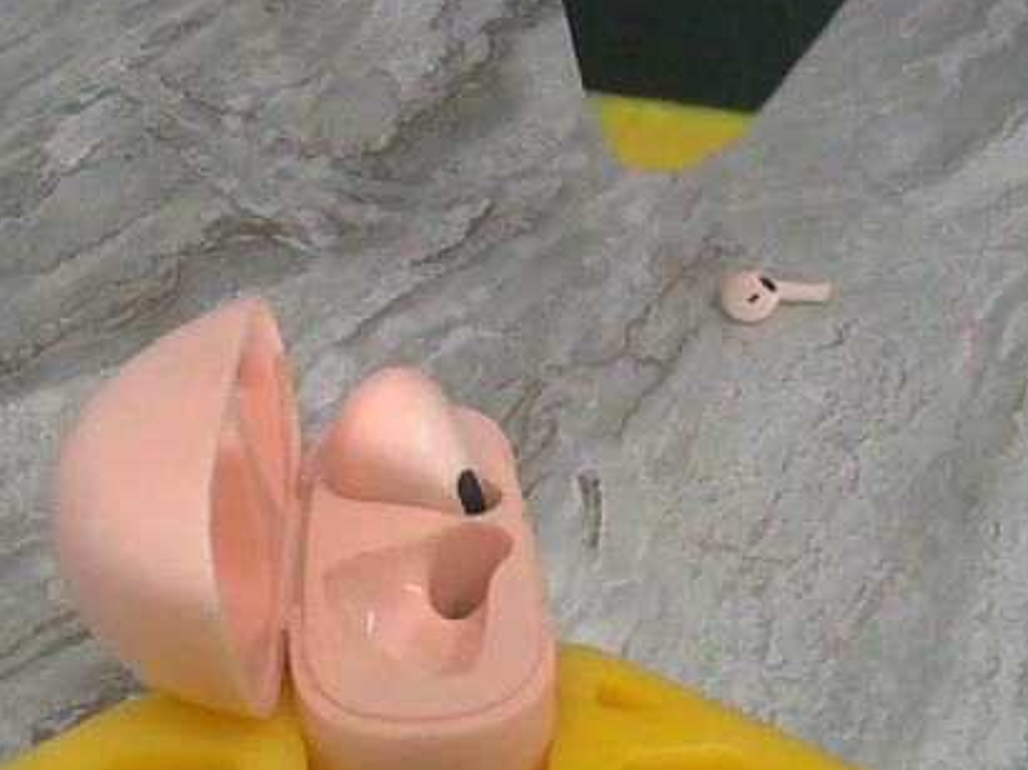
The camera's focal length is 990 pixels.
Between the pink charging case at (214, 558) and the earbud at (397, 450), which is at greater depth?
The earbud.
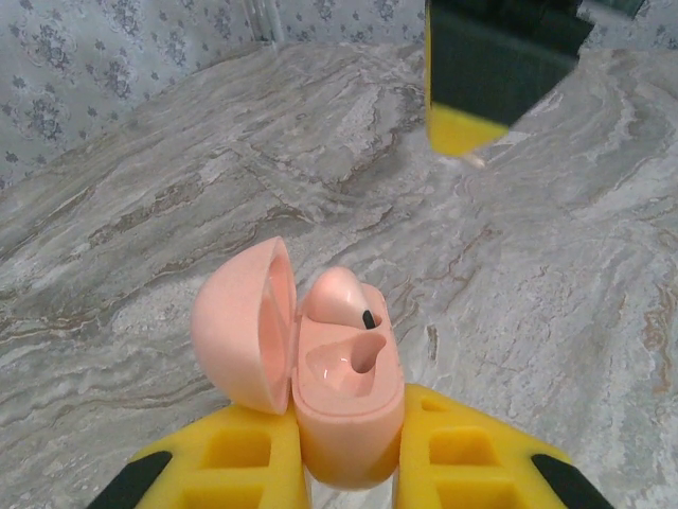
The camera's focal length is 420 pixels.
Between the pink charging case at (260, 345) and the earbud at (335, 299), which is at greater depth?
The earbud.
